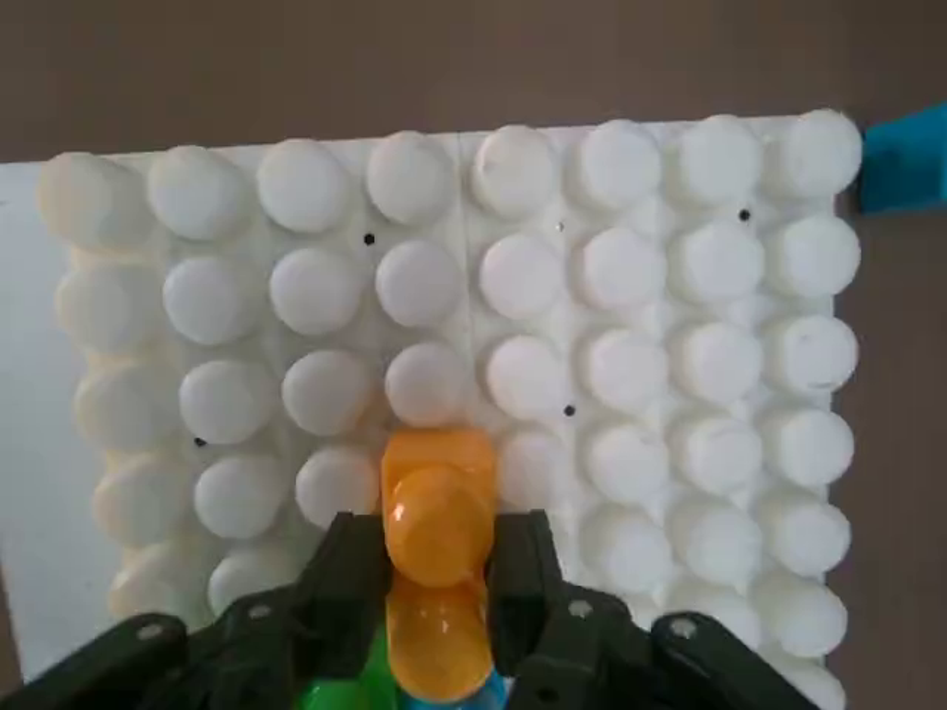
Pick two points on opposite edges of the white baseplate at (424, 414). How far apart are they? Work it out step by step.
Actual span ≈ 24.5 cm
Edges: (76, 419), (833, 409)
Span in pixels = √((833 - 76)² + (419 - 409)²) = 757 px
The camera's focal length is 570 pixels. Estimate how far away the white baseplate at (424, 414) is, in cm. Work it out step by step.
Depth = focal length × actual span / span in pixels = 570 × 24.5 / 757 = 18.4 cm
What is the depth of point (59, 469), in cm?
19.7
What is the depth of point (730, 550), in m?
0.193
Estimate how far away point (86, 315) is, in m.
0.167
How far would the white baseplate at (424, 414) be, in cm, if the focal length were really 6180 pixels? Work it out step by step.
Depth = focal length × actual span / span in pixels = 6180 × 24.5 / 757 = 200.0 cm
